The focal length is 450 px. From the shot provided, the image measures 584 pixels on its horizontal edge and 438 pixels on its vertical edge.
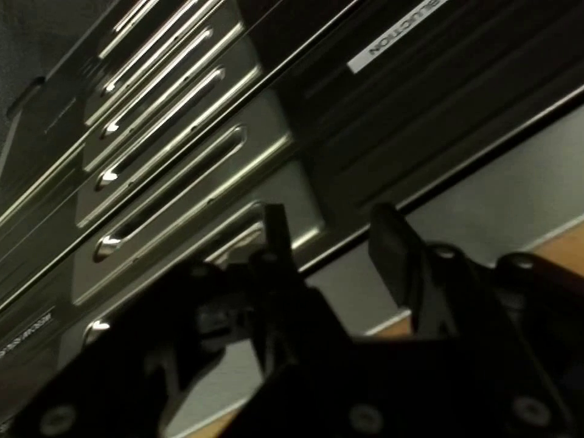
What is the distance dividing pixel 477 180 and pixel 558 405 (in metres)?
0.11

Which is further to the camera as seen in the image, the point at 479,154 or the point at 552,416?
the point at 479,154

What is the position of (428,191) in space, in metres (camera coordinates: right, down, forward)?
(0.053, -0.011, 0.176)

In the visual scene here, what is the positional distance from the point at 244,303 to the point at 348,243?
8.0 cm

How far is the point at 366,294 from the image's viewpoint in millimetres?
174

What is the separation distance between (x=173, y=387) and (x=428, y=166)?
129 mm

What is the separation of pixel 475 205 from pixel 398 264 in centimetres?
4.0

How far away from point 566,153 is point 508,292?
0.204 feet

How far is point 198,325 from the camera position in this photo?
11.2 centimetres

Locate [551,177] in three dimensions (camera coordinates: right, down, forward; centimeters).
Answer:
(8.6, -1.4, 15.3)

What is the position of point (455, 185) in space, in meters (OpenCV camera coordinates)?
(0.062, -0.013, 0.171)

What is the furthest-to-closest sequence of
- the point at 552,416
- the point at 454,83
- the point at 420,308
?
the point at 454,83 > the point at 420,308 > the point at 552,416

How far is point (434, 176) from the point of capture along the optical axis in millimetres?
177

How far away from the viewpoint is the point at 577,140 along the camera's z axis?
15.3 cm

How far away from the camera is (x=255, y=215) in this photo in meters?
0.23

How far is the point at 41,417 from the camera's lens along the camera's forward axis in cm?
7.2

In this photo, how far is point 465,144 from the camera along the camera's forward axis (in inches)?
6.88

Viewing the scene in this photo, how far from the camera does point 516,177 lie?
160 millimetres

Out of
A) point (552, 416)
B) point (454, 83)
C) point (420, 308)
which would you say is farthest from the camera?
point (454, 83)

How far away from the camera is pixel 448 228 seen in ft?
0.54

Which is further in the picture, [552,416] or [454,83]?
[454,83]

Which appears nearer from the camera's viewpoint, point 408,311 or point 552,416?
point 552,416
